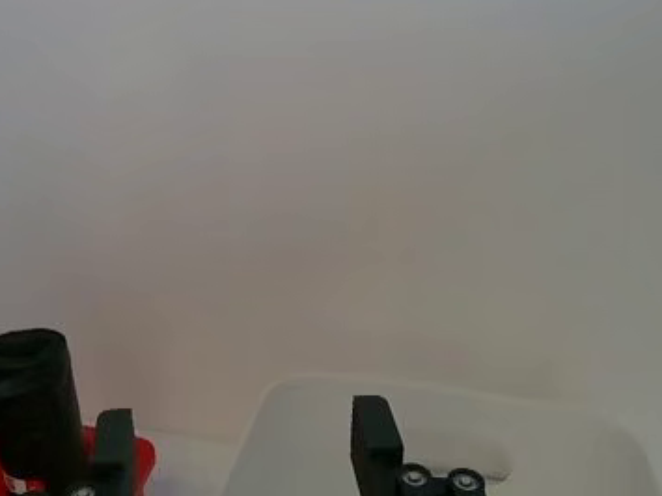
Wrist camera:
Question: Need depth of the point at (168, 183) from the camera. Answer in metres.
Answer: approx. 0.475m

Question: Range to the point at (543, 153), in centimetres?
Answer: approx. 43.4cm

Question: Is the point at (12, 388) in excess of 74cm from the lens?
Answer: no

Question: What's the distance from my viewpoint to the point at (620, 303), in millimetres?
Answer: approx. 467mm

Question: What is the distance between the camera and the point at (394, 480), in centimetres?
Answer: approx. 14.8cm

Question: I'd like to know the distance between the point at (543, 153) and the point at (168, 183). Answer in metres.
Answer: approx. 0.230m

